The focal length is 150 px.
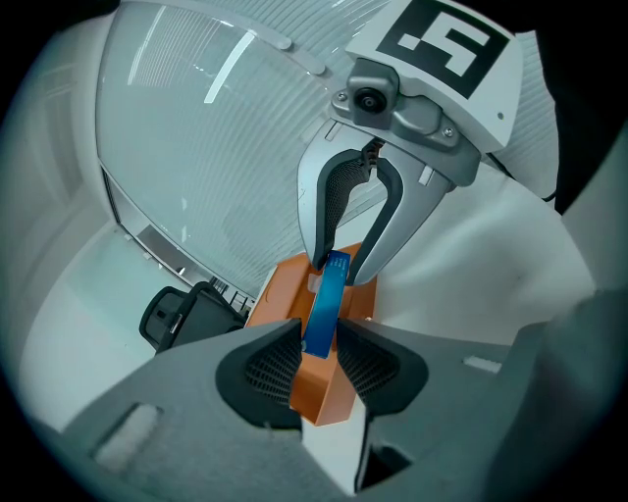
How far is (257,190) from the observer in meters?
0.449

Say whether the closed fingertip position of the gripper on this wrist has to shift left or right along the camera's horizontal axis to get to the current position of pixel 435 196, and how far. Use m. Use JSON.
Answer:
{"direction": "right", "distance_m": 0.064}

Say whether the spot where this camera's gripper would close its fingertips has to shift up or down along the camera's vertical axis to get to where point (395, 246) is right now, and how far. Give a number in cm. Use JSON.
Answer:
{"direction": "up", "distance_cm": 5.5}

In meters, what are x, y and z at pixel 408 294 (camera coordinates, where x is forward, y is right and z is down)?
(0.197, 0.138, 0.068)

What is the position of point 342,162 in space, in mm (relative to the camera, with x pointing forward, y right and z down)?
(93, 18, -61)

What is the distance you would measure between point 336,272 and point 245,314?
1.091m

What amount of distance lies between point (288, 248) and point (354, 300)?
451 mm

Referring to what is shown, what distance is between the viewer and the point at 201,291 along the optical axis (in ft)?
2.111

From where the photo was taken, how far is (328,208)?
4.35 inches

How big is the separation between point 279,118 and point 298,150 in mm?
99

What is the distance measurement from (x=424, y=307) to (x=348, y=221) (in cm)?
34.1

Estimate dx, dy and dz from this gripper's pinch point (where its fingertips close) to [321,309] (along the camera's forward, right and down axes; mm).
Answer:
(-10, -4, -11)

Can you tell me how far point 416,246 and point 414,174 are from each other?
20.0 centimetres

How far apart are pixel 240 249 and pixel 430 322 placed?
72.5cm

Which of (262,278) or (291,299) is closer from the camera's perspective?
(291,299)

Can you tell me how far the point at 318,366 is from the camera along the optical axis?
0.656ft

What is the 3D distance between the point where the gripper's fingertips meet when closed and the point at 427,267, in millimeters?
188

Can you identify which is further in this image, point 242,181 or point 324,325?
point 242,181

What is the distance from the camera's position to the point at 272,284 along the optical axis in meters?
0.360

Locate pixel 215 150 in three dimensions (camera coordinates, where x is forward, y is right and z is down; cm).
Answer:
(36.3, -31.9, -31.4)

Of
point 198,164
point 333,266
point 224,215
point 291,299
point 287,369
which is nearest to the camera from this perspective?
point 287,369

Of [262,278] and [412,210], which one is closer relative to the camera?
[412,210]

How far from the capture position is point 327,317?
0.317 feet

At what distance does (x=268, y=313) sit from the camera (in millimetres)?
294

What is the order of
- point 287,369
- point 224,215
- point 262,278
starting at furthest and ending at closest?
point 262,278 → point 224,215 → point 287,369

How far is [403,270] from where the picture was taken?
22.7 cm

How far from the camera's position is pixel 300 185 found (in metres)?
0.105
